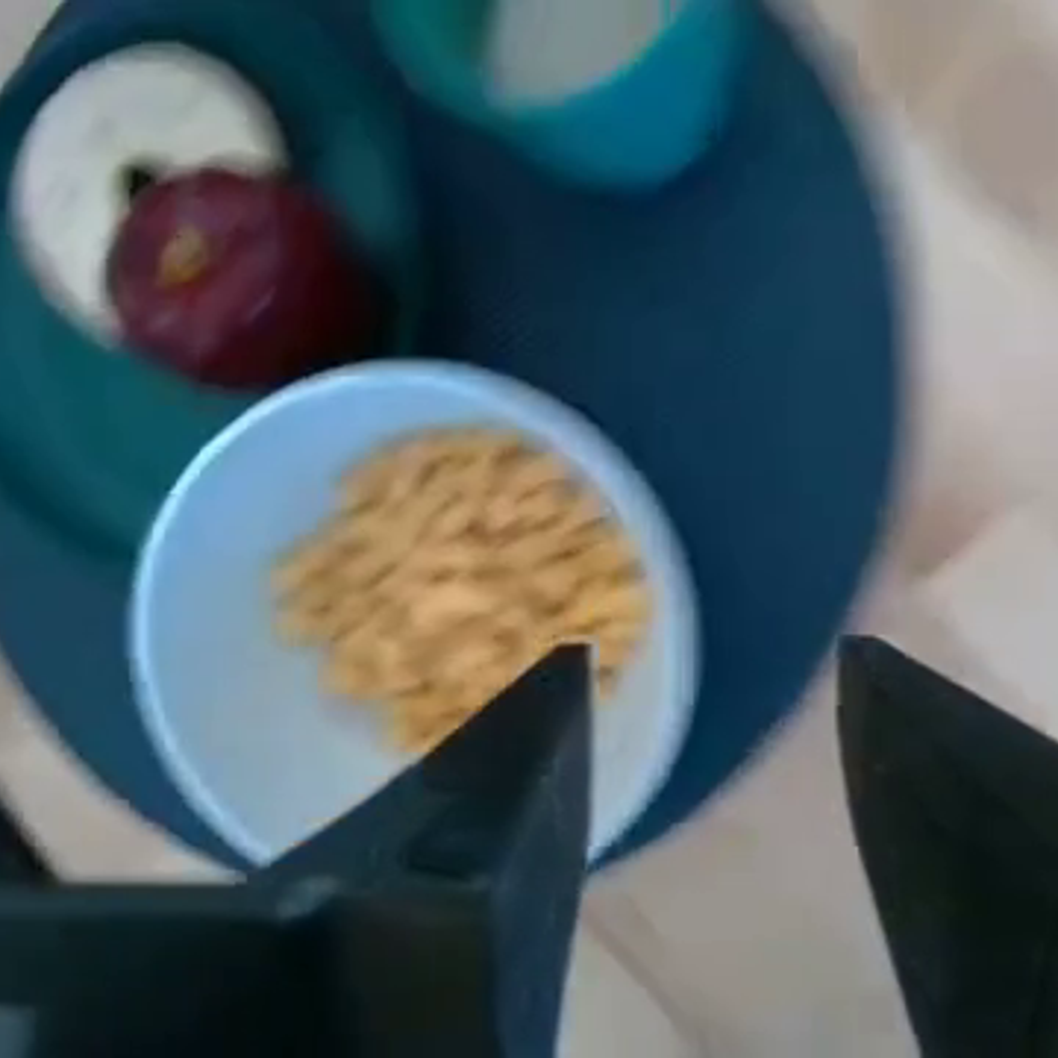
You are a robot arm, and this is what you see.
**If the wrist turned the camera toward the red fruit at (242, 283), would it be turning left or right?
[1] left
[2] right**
[1]

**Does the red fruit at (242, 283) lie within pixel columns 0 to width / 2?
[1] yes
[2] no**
[1]

